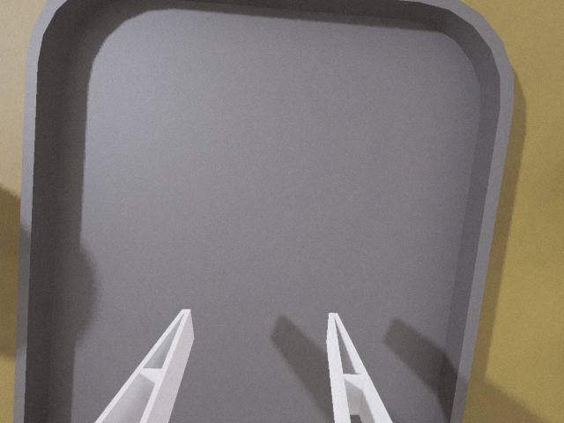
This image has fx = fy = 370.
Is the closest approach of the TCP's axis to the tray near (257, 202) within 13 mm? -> nope
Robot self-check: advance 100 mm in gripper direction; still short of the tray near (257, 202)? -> nope
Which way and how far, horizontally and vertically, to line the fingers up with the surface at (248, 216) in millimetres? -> left by 9 mm and up by 21 mm
